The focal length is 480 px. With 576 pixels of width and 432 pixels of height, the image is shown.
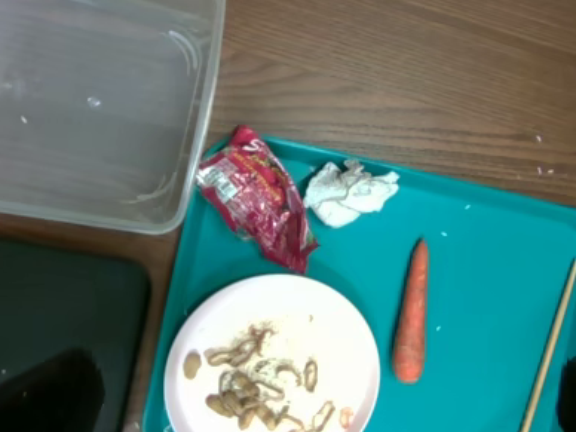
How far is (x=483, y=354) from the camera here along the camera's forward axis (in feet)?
1.53

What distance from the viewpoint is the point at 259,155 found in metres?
0.40

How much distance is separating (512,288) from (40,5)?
49.8cm

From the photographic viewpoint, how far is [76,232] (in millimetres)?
421

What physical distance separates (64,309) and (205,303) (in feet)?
0.38

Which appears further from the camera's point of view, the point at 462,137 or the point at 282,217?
the point at 462,137

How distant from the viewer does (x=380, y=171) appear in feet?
1.45

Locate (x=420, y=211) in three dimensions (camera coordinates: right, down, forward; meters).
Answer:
(0.127, -0.004, 0.453)

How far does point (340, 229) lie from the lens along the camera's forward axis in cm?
44.4

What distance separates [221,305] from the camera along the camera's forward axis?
1.389 ft

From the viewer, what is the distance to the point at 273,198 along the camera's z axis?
1.373ft

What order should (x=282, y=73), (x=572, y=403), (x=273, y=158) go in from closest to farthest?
1. (x=572, y=403)
2. (x=273, y=158)
3. (x=282, y=73)

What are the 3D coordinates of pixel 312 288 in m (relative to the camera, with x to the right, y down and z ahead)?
(0.022, 0.064, 0.427)

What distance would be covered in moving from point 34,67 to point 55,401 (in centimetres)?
39.9

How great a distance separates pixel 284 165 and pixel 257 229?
2.48 inches

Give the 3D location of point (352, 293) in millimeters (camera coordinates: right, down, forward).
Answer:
(61, 71, 447)

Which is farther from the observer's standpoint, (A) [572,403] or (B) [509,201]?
(B) [509,201]

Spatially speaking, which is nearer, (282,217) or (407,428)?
(282,217)

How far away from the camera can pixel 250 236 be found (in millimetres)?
426

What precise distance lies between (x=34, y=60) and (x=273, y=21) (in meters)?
0.20

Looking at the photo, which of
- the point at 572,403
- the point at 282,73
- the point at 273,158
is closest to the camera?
the point at 572,403

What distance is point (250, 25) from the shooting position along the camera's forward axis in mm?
434

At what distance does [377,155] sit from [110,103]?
0.24 meters
